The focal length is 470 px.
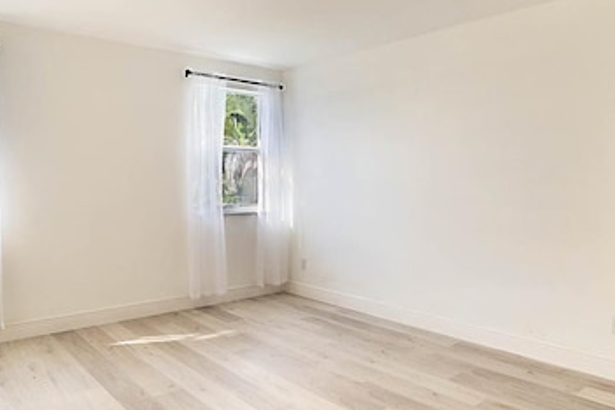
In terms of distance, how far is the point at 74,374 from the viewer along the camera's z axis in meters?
3.01

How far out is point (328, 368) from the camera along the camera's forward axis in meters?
3.20

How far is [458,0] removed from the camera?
3192 mm

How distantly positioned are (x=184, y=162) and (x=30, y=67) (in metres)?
1.49

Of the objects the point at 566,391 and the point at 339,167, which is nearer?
the point at 566,391

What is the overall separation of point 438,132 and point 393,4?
3.71 feet

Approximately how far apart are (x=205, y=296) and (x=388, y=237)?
6.15 feet

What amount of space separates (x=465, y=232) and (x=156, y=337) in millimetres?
2563

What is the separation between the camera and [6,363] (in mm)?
3156

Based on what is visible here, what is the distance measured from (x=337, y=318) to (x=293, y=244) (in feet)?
3.85

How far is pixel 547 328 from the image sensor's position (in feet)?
11.0

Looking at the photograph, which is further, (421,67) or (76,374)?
(421,67)

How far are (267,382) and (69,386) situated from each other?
46.9 inches

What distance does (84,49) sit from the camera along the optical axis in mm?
3862

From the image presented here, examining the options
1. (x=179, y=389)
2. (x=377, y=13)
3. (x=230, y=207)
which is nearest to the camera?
(x=179, y=389)

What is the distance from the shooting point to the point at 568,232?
10.6 ft

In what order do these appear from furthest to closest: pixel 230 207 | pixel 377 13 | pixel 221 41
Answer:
pixel 230 207
pixel 221 41
pixel 377 13

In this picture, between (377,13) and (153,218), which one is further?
(153,218)

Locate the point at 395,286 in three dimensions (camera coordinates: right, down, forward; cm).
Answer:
(76, 71, 427)

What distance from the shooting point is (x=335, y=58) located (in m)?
4.67

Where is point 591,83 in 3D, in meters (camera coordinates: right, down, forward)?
(1.80, -0.78, 3.09)

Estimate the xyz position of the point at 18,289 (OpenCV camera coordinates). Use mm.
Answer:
(-2250, 656, 3606)

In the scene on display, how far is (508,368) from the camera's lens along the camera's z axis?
3.24 metres
